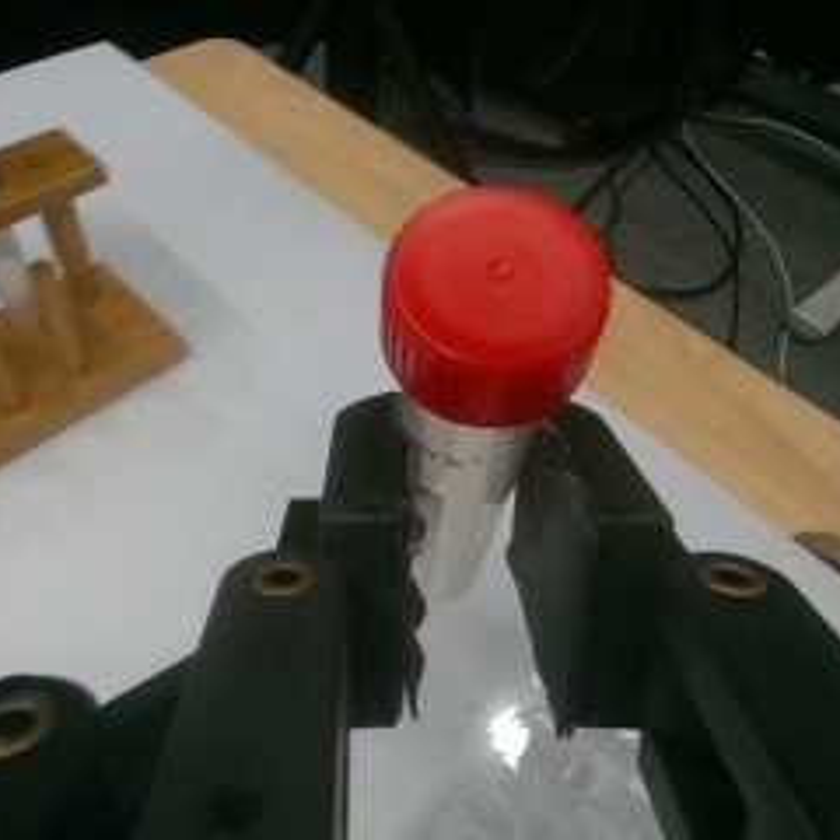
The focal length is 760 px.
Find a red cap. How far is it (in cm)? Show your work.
Pixel: (495, 267)
Endpoints: (497, 190), (497, 425)
Size in the image = 425 - 190 = 235 px
True size ≈ 2.0 cm
Depth = focal length * true size / size in the image = 760 * 2.0 / 235 = 6.5 cm
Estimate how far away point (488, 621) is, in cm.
27.4
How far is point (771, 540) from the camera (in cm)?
30.2
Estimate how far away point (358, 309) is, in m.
0.372
